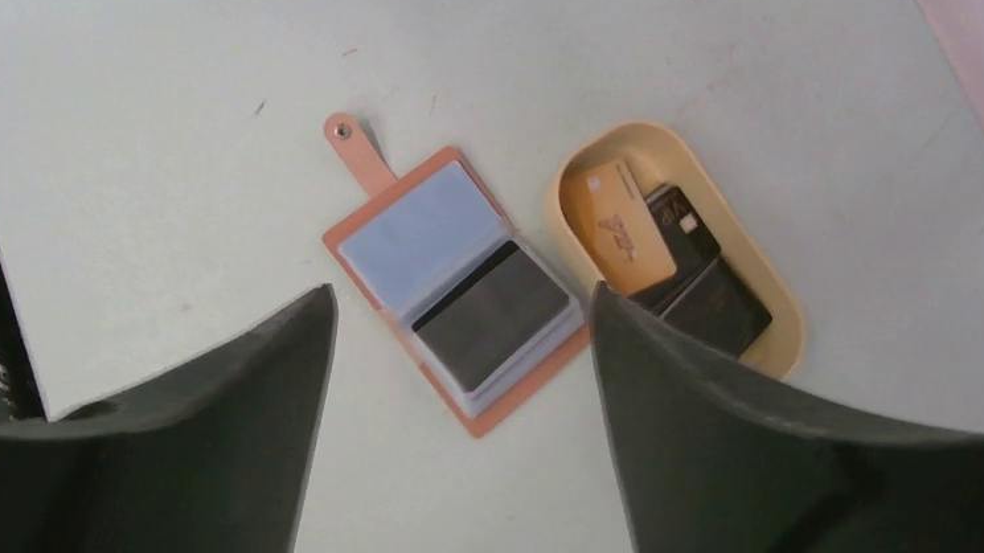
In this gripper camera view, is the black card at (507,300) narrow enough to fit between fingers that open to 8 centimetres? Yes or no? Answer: Yes
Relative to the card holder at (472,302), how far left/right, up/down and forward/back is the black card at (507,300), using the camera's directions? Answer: 2.1 centimetres right, then 0.1 centimetres up, then 0.1 centimetres forward
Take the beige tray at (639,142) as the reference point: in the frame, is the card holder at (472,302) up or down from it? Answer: Down
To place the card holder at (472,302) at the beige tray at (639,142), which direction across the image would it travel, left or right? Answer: Right
